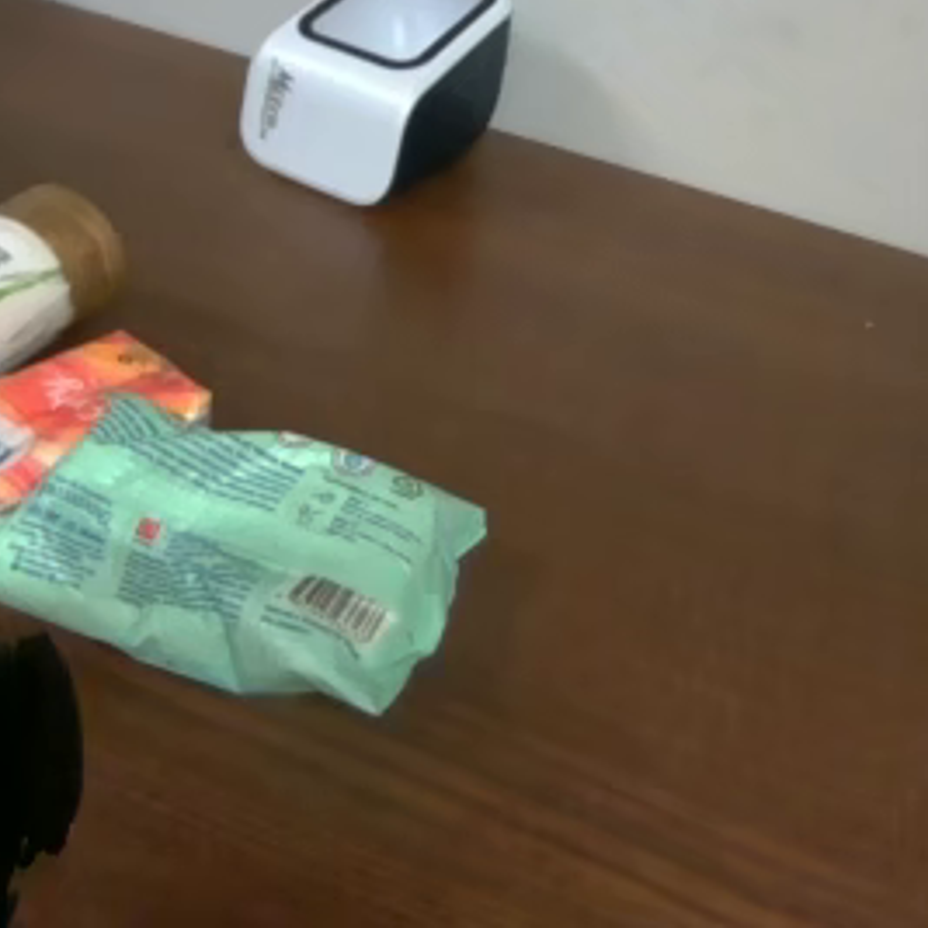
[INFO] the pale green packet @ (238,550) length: 10.8 cm.
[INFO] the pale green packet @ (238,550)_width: 6.4 cm.
